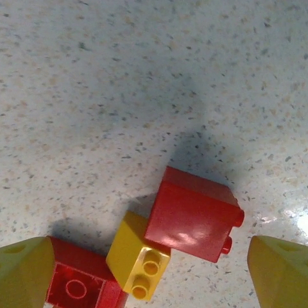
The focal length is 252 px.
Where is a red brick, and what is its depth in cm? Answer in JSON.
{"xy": [194, 221], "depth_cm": 12.1}
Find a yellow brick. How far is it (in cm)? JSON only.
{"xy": [138, 258], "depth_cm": 13.1}
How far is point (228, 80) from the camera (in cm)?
13.5
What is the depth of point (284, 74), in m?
0.130
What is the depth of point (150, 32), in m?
0.135
